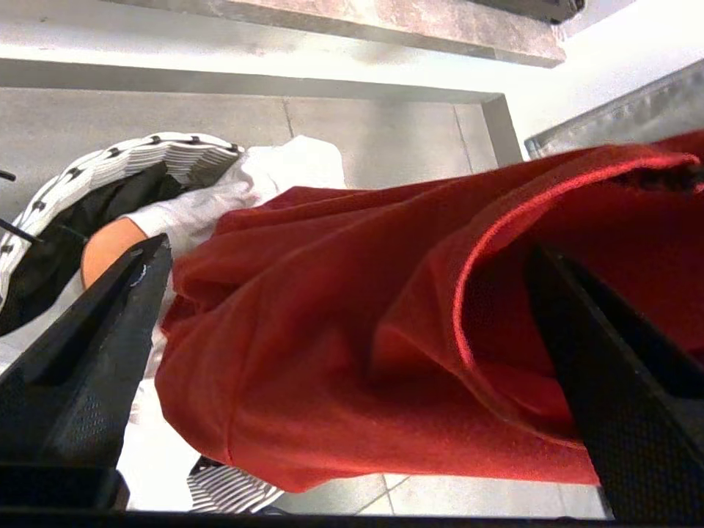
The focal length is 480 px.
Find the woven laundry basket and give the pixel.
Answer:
(57, 182)

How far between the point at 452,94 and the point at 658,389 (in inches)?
53.30

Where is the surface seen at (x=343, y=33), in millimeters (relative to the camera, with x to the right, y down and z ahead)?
(-15, -372, 765)

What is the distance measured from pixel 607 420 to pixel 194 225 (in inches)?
15.56

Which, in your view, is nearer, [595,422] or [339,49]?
[595,422]

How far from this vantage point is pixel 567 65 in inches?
50.01

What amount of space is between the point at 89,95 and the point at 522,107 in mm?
1140

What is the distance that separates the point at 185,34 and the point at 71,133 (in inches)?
9.23

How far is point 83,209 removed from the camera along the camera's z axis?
42.0 cm

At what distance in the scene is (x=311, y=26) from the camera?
0.71 meters

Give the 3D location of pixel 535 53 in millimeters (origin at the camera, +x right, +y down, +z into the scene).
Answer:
(434, -502, 1168)

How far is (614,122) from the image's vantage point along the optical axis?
70.8 cm

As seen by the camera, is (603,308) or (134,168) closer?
(603,308)

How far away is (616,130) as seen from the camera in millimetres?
708

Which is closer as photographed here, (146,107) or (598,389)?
(598,389)

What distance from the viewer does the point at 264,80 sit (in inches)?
35.38

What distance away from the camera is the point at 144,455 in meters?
0.37

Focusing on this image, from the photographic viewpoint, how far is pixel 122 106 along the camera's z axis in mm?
756
